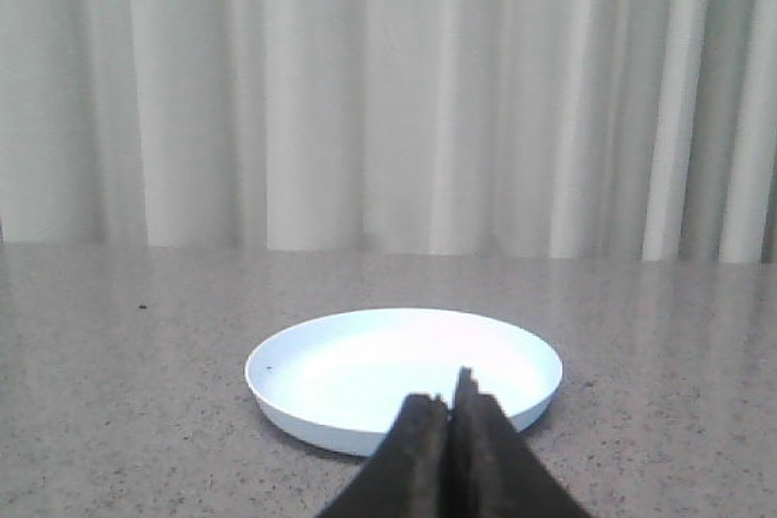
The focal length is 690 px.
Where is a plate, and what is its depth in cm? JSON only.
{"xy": [406, 369], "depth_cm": 45.1}
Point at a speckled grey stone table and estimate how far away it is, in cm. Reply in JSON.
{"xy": [736, 443], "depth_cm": 36.4}
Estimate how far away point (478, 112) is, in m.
0.723
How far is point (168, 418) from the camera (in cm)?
37.6
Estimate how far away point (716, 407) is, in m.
0.405
